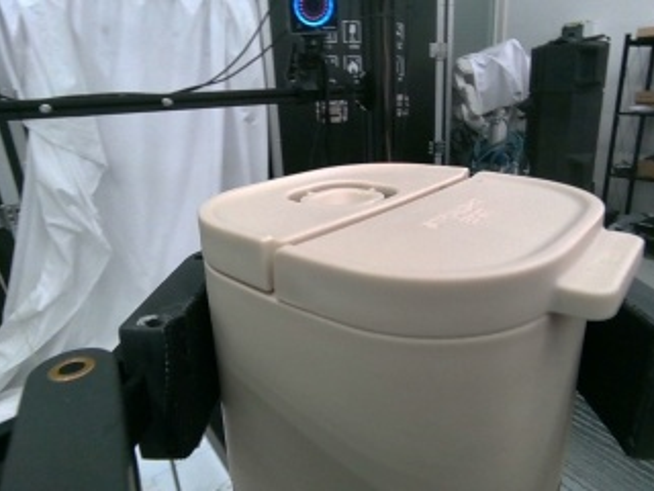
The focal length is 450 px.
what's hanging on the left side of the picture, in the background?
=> a white cloth or curtain
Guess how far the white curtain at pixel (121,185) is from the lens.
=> 5.5 feet.
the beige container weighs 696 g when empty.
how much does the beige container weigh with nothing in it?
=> 696 g
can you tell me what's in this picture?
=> a beige lidded container sits between the black jaws of a gripper, with white fabric, a black case and some shelving in the background.
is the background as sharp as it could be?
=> no, it's a bit soft and grainy
